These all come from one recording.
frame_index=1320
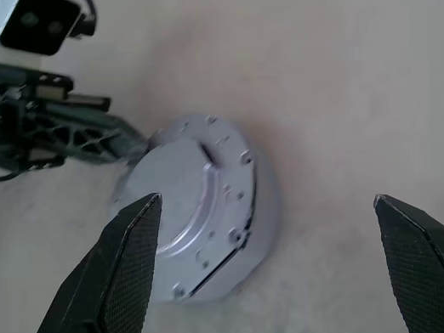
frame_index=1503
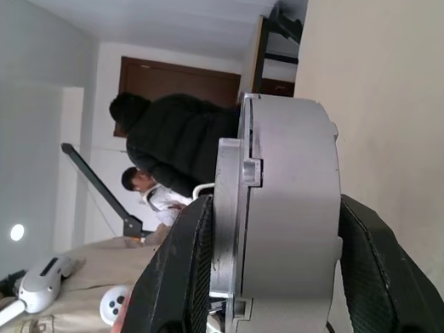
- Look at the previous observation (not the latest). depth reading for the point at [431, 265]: 72 mm
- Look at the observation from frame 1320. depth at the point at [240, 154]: 155 mm
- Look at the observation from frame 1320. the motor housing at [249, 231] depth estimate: 141 mm
